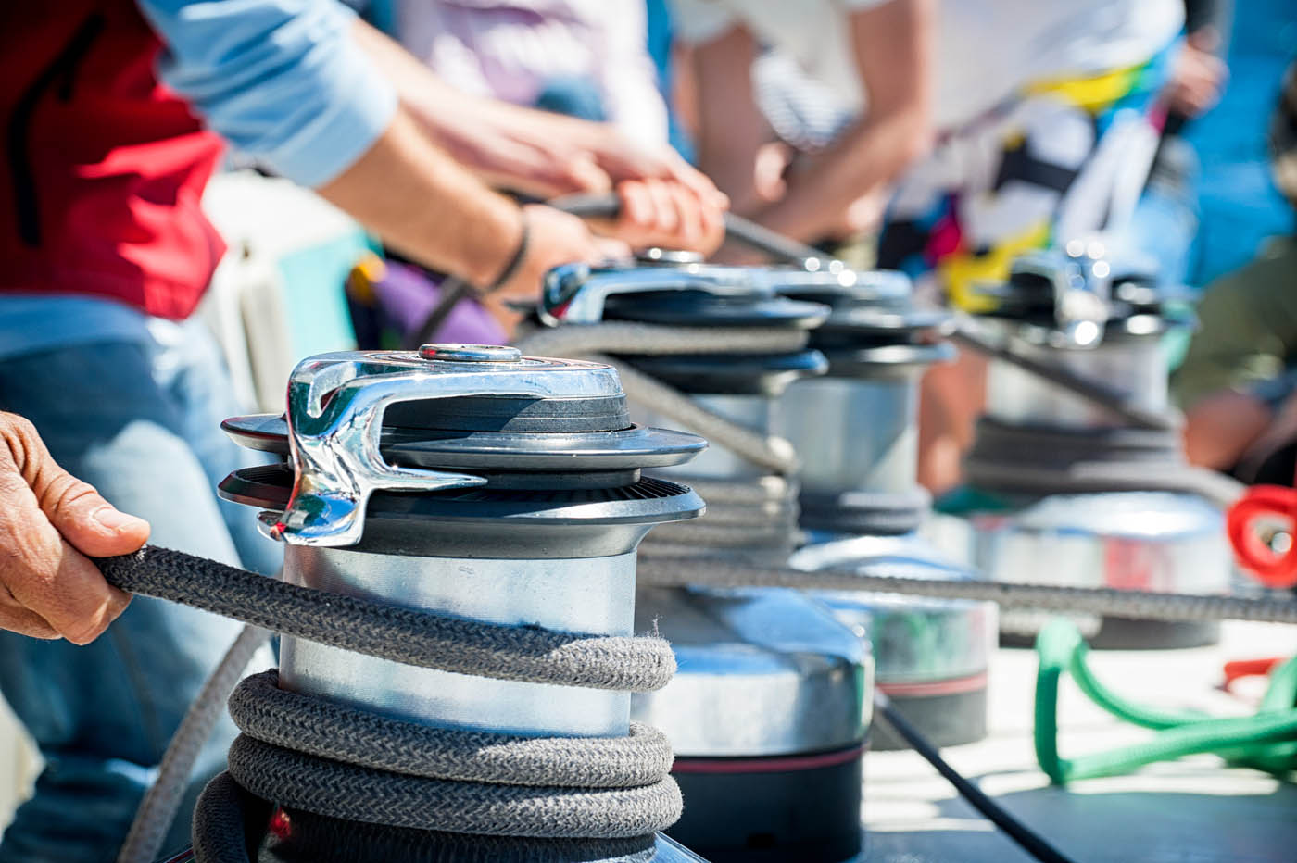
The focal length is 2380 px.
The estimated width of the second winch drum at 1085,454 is 0.17 m.
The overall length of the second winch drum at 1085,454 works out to 0.27 m.
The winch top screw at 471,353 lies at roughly 0.81 m from the camera.
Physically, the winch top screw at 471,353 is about 0.03 m in length.
